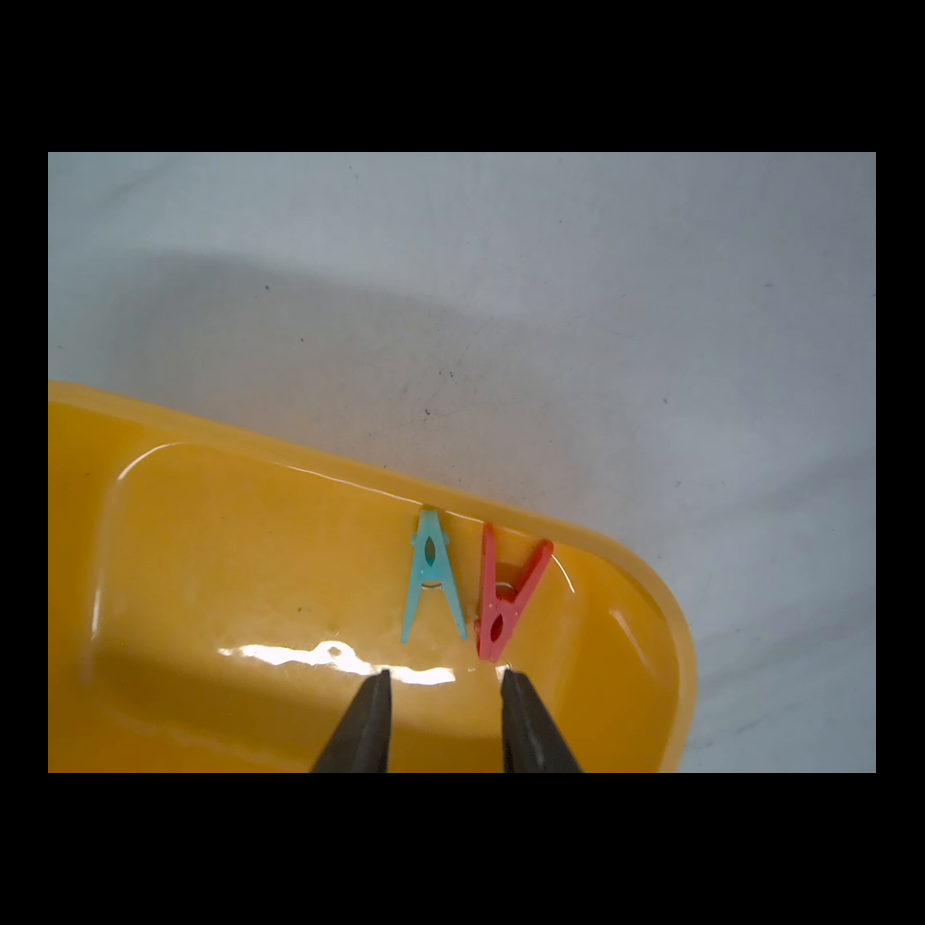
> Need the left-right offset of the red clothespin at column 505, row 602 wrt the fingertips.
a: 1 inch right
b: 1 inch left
a
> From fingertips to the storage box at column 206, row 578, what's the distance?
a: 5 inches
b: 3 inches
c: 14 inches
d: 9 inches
a
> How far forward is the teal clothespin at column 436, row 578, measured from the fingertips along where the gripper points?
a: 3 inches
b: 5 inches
a
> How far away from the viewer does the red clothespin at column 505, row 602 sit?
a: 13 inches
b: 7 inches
b
